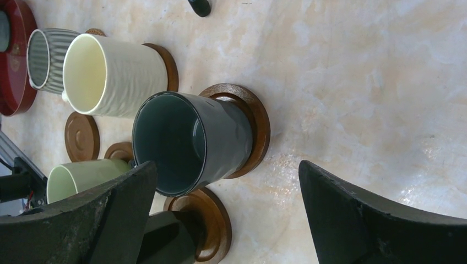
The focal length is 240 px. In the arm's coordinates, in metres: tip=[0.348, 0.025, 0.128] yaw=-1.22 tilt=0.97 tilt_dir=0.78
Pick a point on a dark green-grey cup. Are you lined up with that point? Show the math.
Dark green-grey cup: at (186, 137)
Where the gripper would land if lowered straight down: (286, 151)
Error right in the image: about -0.106 m
Error up in the image: about 0.012 m
Image right, in the arm's axes = (cos(yaw), sin(yaw)) = (cos(-1.22), sin(-1.22)) = (0.344, -0.939)
Image up, in the arm's axes = (-sin(yaw), cos(yaw)) = (0.939, 0.344)
Move = error right * image right + error up * image up = -0.106 * (0.344, -0.939) + 0.012 * (0.939, 0.344) = (-0.025, 0.104) m
Goal = tip + move = (0.348, 0.025) + (-0.025, 0.104) = (0.323, 0.129) m
Distance to move = sqrt((-0.025)^2 + 0.104^2) = 0.107 m
Lined up (within 0.02 m)? 0.107 >= 0.02, so no
